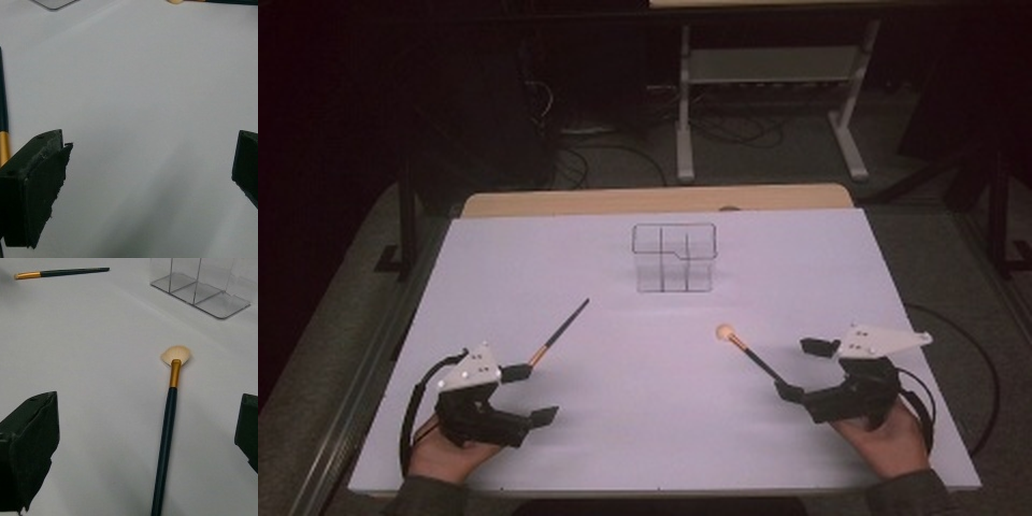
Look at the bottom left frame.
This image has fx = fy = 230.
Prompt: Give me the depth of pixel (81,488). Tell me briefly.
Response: Approximately 14.7 centimetres.

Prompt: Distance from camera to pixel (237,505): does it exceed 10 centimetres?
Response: Yes.

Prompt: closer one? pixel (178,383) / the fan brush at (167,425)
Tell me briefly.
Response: The fan brush at (167,425) sits closer.

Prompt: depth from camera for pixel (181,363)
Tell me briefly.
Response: The depth is 21.2 centimetres.

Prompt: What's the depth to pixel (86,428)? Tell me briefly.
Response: I'd estimate 17.7 centimetres.

